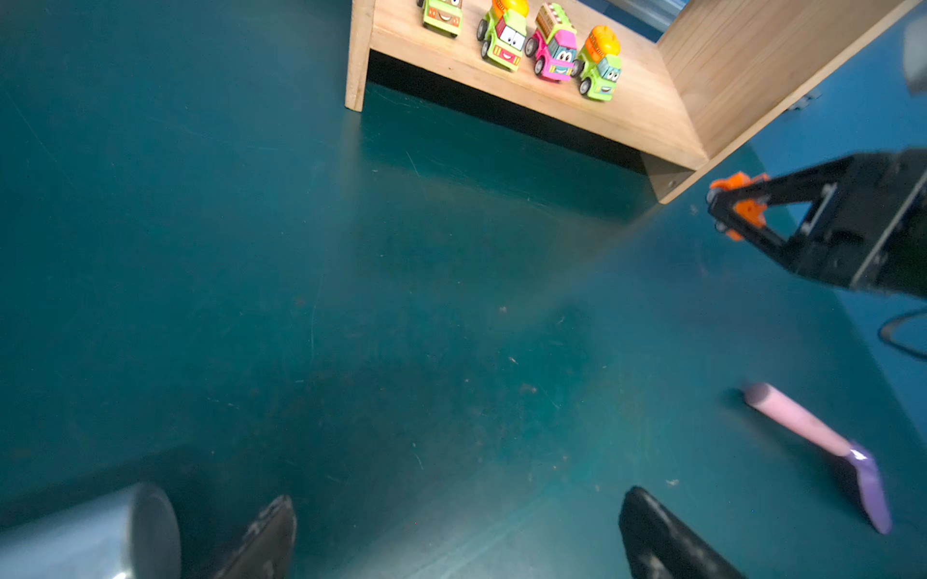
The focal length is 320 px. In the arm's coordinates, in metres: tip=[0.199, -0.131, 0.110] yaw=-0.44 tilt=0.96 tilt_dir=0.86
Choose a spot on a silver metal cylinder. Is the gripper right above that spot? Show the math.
Silver metal cylinder: at (114, 537)
Where the gripper would land: (386, 497)
Error right in the picture ≈ -0.100 m
Error up in the picture ≈ -0.009 m
Picture right, in the arm's axes = (cos(yaw), sin(yaw)) = (cos(-0.44), sin(-0.44)) = (0.905, -0.426)
Picture up, in the arm's axes = (-sin(yaw), cos(yaw)) = (0.426, 0.905)
Move = error right × picture right + error up × picture up = -0.100 × (0.905, -0.426) + (-0.009) × (0.426, 0.905) = (-0.094, 0.034) m
New position = tip + move = (0.199, -0.131) + (-0.094, 0.034) = (0.105, -0.097) m
Length of the move = √((-0.094)² + 0.034²) = 0.100 m
Lined up (within 0.02 m)? 0.100 ≥ 0.02, so no
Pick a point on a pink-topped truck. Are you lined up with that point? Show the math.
Pink-topped truck: at (552, 43)
Where the gripper would land: (386, 497)
Error right in the picture ≈ 0.092 m
Error up in the picture ≈ 0.312 m
Picture right, in the arm's axes = (cos(yaw), sin(yaw)) = (cos(-0.44), sin(-0.44)) = (0.905, -0.426)
Picture up, in the arm's axes = (-sin(yaw), cos(yaw)) = (0.426, 0.905)
Move = error right × picture right + error up × picture up = 0.092 × (0.905, -0.426) + 0.312 × (0.426, 0.905) = (0.216, 0.243) m
New position = tip + move = (0.199, -0.131) + (0.216, 0.243) = (0.415, 0.112) m
Length of the move = √(0.216² + 0.243²) = 0.325 m
Lined up (within 0.02 m)? 0.325 ≥ 0.02, so no
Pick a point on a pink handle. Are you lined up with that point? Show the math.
Pink handle: at (761, 396)
Where the gripper would land: (386, 497)
Error right in the picture ≈ 0.357 m
Error up in the picture ≈ 0.076 m
Picture right, in the arm's axes = (cos(yaw), sin(yaw)) = (cos(-0.44), sin(-0.44)) = (0.905, -0.426)
Picture up, in the arm's axes = (-sin(yaw), cos(yaw)) = (0.426, 0.905)
Move = error right × picture right + error up × picture up = 0.357 × (0.905, -0.426) + 0.076 × (0.426, 0.905) = (0.355, -0.083) m
New position = tip + move = (0.199, -0.131) + (0.355, -0.083) = (0.554, -0.214) m
Length of the move = √(0.355² + (-0.083)²) = 0.365 m
Lined up (within 0.02 m)? 0.365 ≥ 0.02, so no
